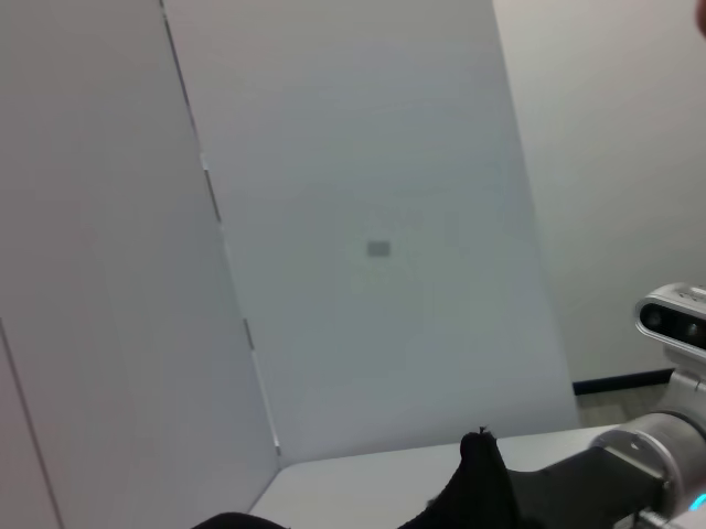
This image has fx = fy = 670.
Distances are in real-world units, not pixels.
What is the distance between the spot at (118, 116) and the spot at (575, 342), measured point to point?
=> It comes to 1931 millimeters.
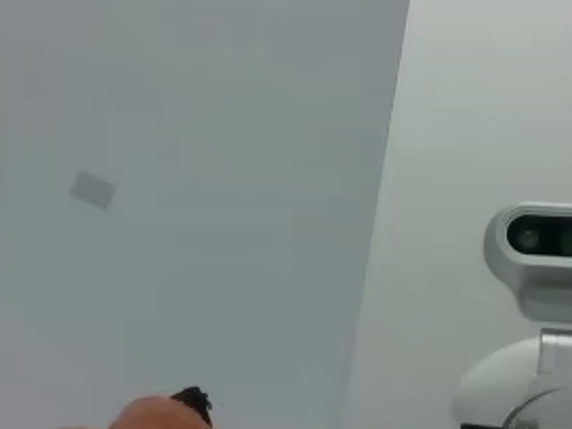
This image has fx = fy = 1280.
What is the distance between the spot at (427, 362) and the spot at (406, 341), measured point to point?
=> It comes to 52 millimeters.
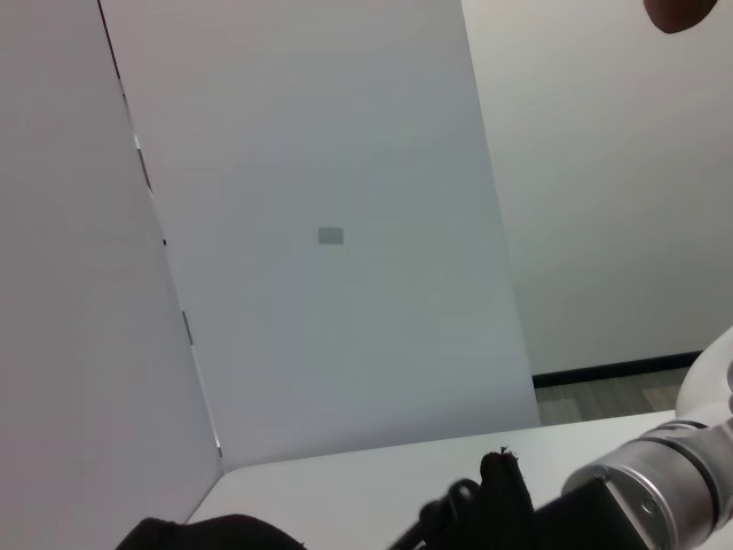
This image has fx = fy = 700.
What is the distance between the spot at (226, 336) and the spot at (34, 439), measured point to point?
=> It comes to 317 millimeters.
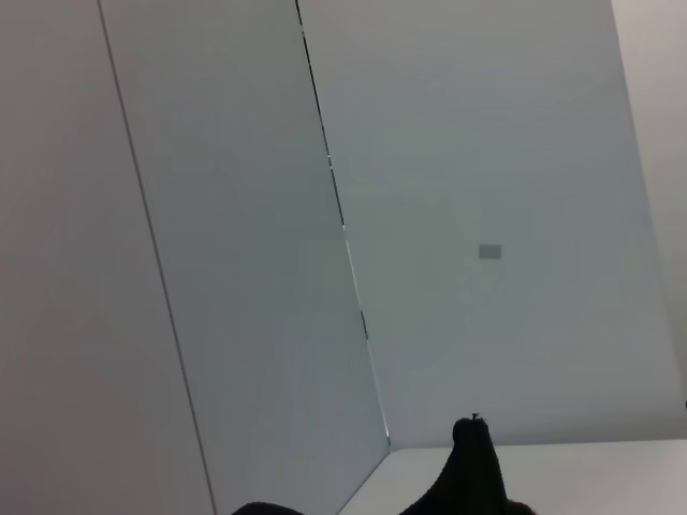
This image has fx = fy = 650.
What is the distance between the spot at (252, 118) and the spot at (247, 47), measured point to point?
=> It comes to 91 millimeters.
